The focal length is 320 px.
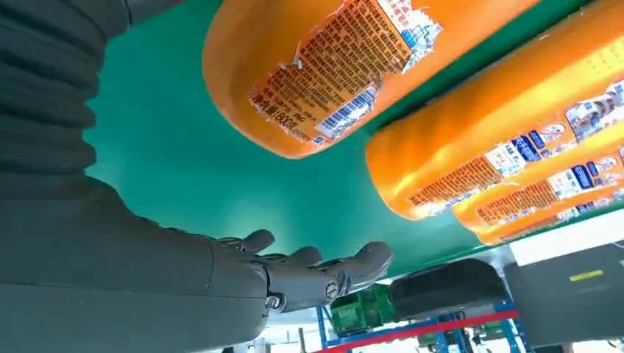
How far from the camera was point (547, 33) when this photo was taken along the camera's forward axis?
0.624ft

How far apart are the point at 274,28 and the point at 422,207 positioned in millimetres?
184

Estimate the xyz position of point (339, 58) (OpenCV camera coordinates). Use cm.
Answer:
(1.0, -4.6, 12.0)

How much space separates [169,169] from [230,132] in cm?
6.5

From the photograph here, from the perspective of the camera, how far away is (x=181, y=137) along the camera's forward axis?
223 mm

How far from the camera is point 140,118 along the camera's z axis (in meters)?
0.201

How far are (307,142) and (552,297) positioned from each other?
947 mm

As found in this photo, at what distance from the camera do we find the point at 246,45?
0.404ft

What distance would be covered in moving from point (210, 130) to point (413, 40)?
152 mm

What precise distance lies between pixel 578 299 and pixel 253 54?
3.220 feet

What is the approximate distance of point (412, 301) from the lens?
847mm

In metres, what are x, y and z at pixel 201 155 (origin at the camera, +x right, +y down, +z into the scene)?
(-0.085, -0.018, 0.246)

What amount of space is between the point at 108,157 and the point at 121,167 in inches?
0.55

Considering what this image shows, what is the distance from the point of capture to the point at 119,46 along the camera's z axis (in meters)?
0.159

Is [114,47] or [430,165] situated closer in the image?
[114,47]

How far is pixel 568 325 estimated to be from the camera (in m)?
0.739

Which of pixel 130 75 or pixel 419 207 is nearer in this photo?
pixel 130 75

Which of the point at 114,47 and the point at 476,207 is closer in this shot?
the point at 114,47

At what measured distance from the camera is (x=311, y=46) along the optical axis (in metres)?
0.118

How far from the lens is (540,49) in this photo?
0.613 feet

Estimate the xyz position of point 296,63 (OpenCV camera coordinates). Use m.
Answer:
(-0.006, -0.044, 0.122)
